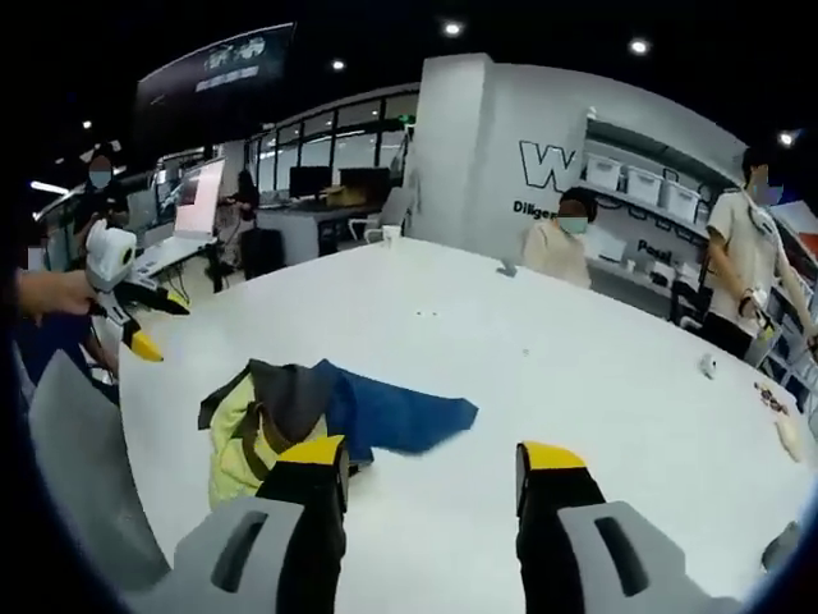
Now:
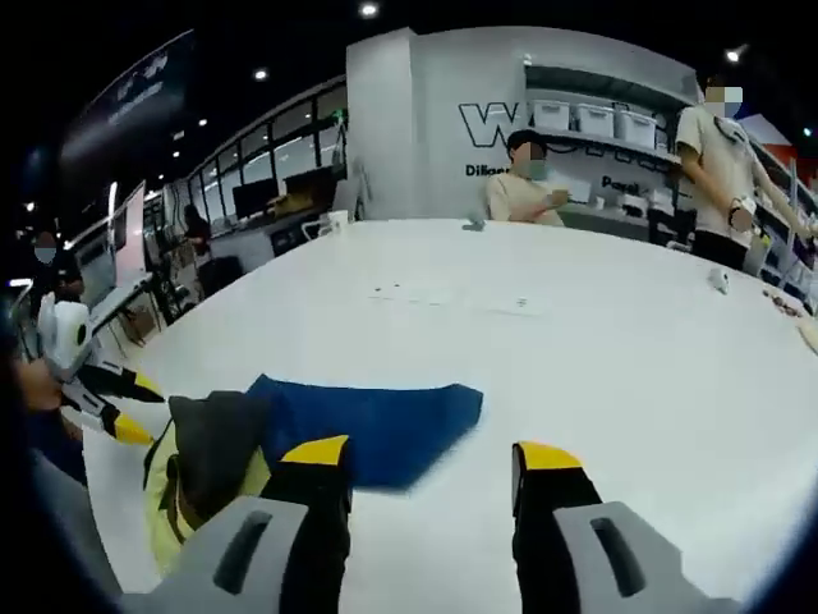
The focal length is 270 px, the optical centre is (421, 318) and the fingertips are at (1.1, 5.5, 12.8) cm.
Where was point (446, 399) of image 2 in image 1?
[453, 406]
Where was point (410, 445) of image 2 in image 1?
[424, 428]
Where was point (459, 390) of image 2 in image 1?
[463, 403]
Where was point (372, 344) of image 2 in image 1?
[407, 353]
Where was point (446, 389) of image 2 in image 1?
[455, 400]
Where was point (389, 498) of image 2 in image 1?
[403, 460]
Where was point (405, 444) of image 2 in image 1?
[421, 427]
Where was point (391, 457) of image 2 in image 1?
[410, 433]
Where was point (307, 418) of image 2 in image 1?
[360, 399]
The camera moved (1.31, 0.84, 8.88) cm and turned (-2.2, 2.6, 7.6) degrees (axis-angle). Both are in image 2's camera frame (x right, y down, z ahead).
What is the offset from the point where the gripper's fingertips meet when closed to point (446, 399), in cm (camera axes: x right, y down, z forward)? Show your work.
Same point in image 1: (453, 406)
Lens distortion: small
Without the rotation = (453, 406) rotated by (2.2, -2.6, -7.6) degrees = (451, 390)
Shift in y = 390 − 399 = -9 px, too small to triangulate
Depth ≈ 25.7 cm
Right of the camera ≈ 2.5 cm
Down from the camera ≈ 8.0 cm
Offset = (right, down, depth) − fingertips = (2.5, 8.0, 25.7) − (1.1, 5.5, 12.8) = (1.4, 2.5, 12.9) cm
If I closed now, would that point be between the fingertips? no
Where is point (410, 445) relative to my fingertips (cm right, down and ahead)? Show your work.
Same point in image 1: (424, 428)
Lens distortion: small
Without the rotation = (424, 428) rotated by (2.2, -2.6, -7.6) degrees = (425, 416)
Shift in y = 416 − 445 = -29 px
Pixels from centre = 416 − 318 = 98 px
Depth = (focal length × move down − pixels from centre × move ahead) / shift = (270 × 0.84 − 98 × 8.88) / (-29) = (226.8 − 870.24) / (-29) = -643.44 / (-29) = 22.2 cm
Right of the camera ≈ -1.0 cm
Down from the camera ≈ 11.3 cm
Offset = (right, down, depth) − fingertips = (-1.0, 11.3, 22.2) − (1.1, 5.5, 12.8) = (-2.1, 5.8, 9.4) cm
If I closed now, would that point be between the fingertips? no
